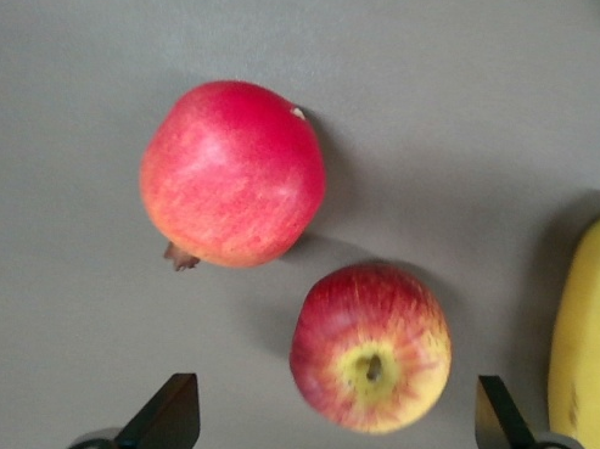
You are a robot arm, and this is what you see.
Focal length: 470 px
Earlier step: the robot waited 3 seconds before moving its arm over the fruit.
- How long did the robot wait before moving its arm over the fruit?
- 3 seconds
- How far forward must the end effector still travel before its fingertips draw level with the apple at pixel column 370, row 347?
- 0.031 meters
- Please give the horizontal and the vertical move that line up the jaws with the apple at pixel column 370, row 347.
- 0.012 meters to the right and 0.008 meters up
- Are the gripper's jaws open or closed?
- The gripper's jaws are open, with a gap between them.
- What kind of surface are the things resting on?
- A plain grey surface
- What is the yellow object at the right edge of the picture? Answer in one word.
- Banana
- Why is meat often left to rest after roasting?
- Resting lets the juices settle back through the meat, so less runs out when it is carved.
